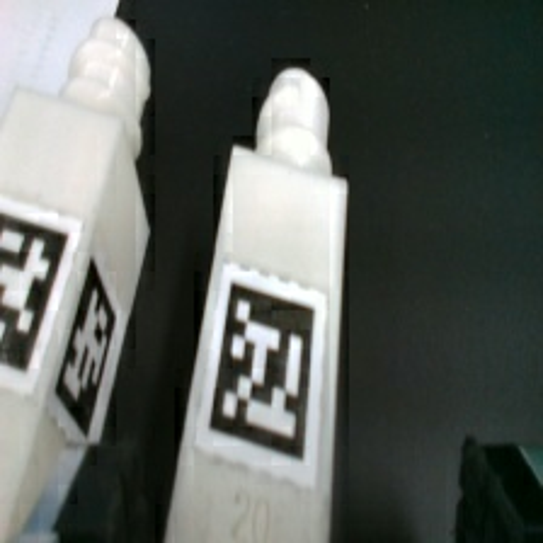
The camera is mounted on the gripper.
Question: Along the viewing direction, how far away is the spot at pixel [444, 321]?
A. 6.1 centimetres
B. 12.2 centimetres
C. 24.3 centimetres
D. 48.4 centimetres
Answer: B. 12.2 centimetres

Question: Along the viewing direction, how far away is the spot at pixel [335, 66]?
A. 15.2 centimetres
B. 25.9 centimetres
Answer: A. 15.2 centimetres

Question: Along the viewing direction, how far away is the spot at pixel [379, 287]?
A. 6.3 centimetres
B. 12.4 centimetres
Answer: B. 12.4 centimetres

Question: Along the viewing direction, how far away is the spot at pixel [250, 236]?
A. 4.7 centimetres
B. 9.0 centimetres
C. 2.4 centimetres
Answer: B. 9.0 centimetres

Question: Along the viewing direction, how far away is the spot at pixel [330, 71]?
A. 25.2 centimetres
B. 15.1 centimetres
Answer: B. 15.1 centimetres

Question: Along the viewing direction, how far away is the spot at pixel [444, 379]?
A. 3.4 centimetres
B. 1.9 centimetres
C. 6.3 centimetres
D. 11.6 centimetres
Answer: D. 11.6 centimetres

